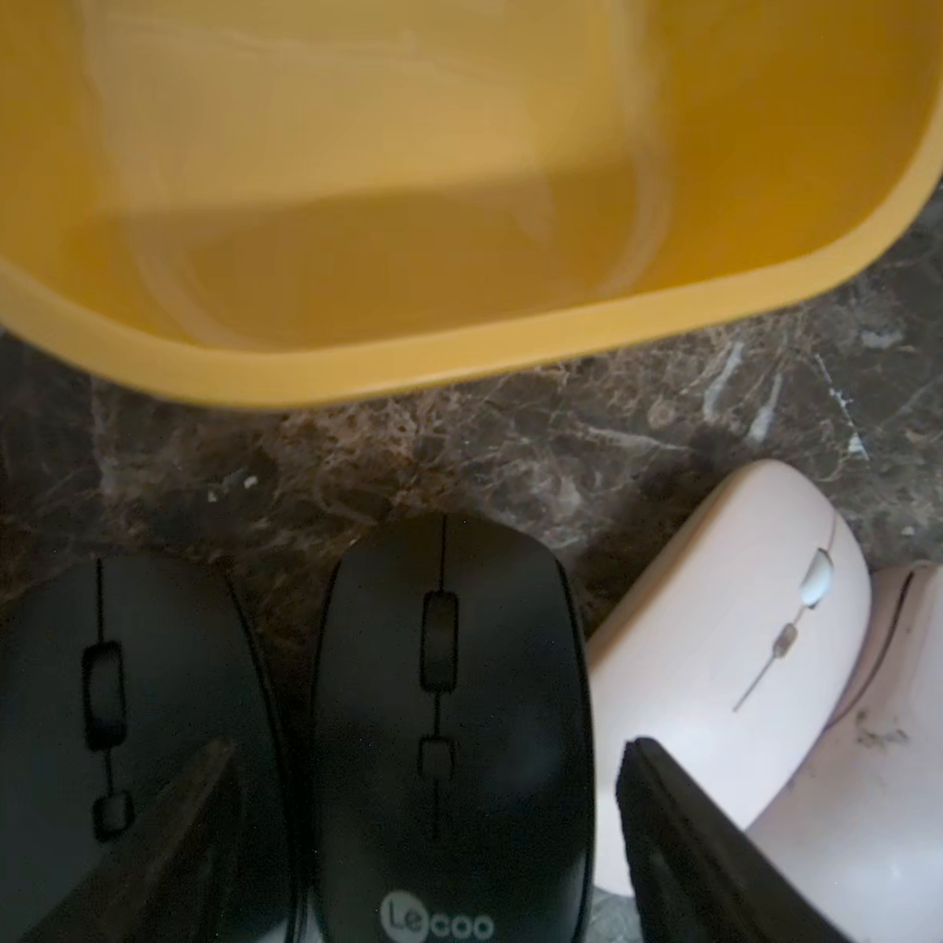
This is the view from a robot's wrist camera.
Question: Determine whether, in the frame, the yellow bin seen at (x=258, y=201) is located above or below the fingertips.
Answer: The yellow bin seen at (x=258, y=201) appears above the fingertips in the frame.

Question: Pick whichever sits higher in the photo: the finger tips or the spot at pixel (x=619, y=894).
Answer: In the photo, the finger tips appear higher than the spot at pixel (x=619, y=894).

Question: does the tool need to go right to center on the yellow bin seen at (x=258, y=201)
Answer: no

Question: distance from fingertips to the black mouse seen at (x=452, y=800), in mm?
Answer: The black mouse seen at (x=452, y=800) is 7 millimetres away.

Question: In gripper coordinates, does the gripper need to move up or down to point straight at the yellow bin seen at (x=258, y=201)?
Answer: In the gripper's frame, pointing straight at the yellow bin seen at (x=258, y=201) requires the gripper to move up.

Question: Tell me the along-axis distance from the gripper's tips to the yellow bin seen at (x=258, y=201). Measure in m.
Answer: 0.075 metres.

